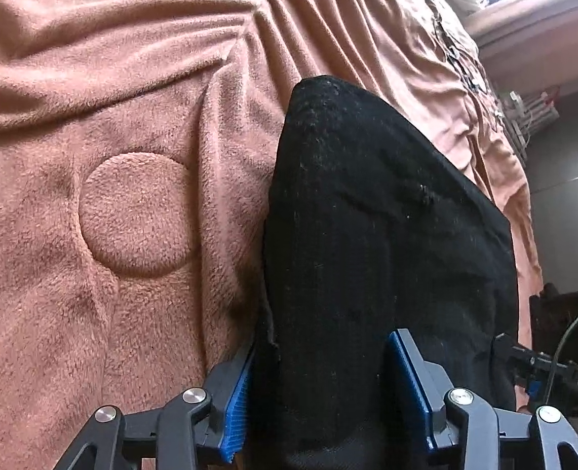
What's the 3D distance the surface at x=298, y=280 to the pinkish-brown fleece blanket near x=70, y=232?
around 0.083 m
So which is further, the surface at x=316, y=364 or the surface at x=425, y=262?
the surface at x=425, y=262
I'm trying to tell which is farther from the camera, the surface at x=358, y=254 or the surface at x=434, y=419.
the surface at x=358, y=254
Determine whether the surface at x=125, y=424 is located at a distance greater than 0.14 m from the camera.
nope
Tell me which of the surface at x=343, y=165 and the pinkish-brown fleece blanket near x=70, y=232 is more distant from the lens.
the surface at x=343, y=165
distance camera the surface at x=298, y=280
around 0.099 m
